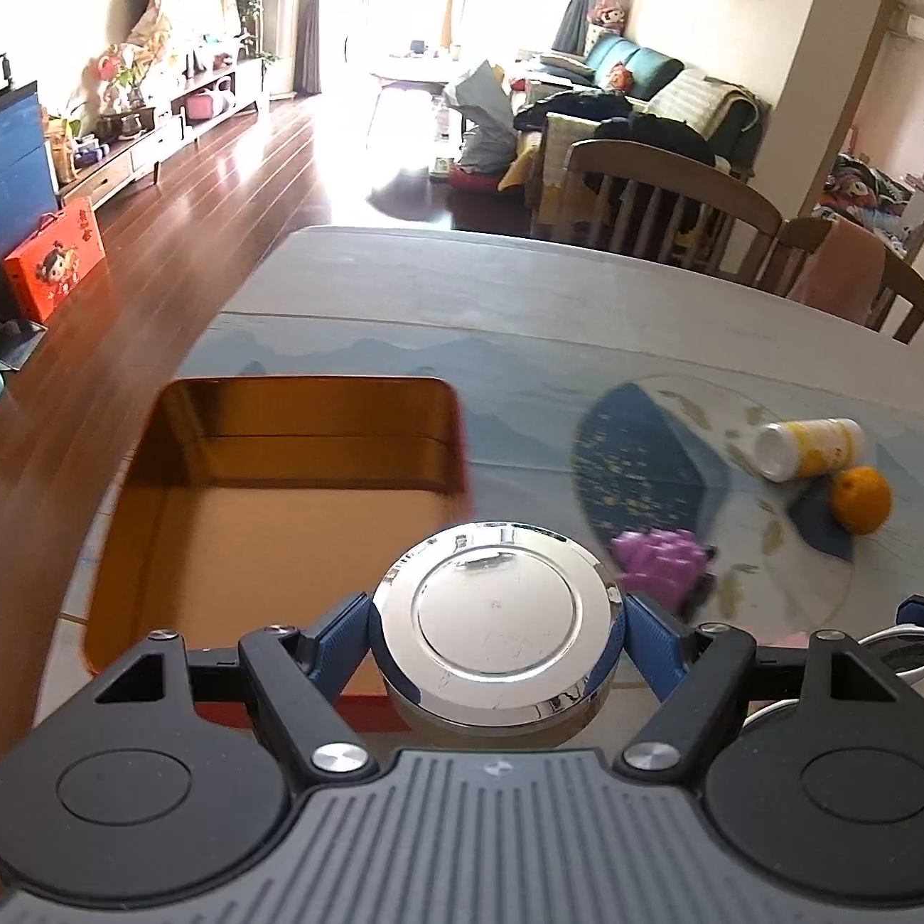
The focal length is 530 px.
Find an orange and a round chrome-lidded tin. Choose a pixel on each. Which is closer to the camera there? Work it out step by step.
Orange: at (859, 492), depth ≈ 33.3 cm
Round chrome-lidded tin: at (500, 620), depth ≈ 13.0 cm
Compare the depths: 13.0 < 33.3
Closer to the camera: round chrome-lidded tin
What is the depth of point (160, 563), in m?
0.259
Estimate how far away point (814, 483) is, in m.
0.389
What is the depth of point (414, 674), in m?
0.120
